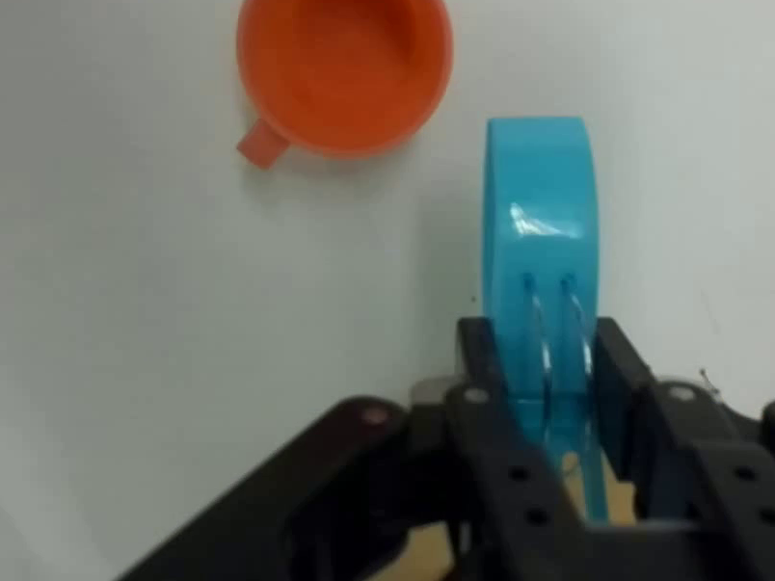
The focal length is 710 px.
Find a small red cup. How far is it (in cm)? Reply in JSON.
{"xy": [352, 45], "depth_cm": 21.9}
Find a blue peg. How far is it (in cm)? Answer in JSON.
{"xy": [540, 180], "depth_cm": 16.6}
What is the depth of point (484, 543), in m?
0.09
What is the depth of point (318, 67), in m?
0.22
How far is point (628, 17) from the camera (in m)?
0.22
